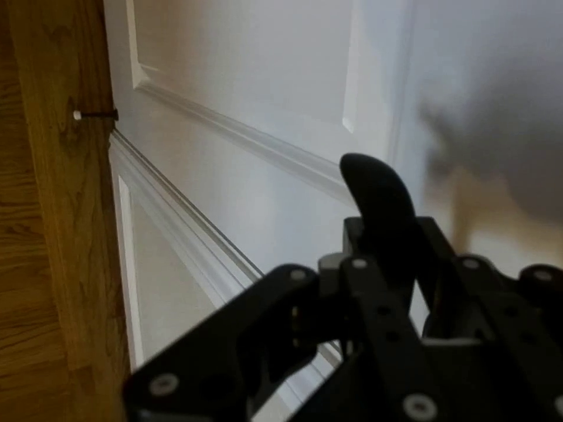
Input: From the camera, how far is the doorstop at <96, 115> in cm? Leave out the unit.
Output: 102.3
Input: camera to the spot at pixel <199, 53> distance pls
Measure in cm. Leave out the unit.
Output: 48.4
Input: Measure how far the doorstop at <96, 115> and the spot at pixel <488, 172> are from each other. Measure in cm. Leave out the unit.
Output: 100.8
Input: Estimate depth: the spot at pixel <116, 175>. Measure in cm. Leave out the unit.
Output: 105.1
Input: How distant is the curved black lever at <378, 187> from the spot at pixel <112, 276> in cm? Leave out the unit.
Output: 116.7
Input: Which is farther from the spot the photo was taken from, the spot at pixel <112, 276> or the curved black lever at <378, 187>?
Output: spot at pixel <112, 276>
Input: Would the spot at pixel <207, 336> be farther from the viewpoint than the spot at pixel <134, 185>?
Output: no
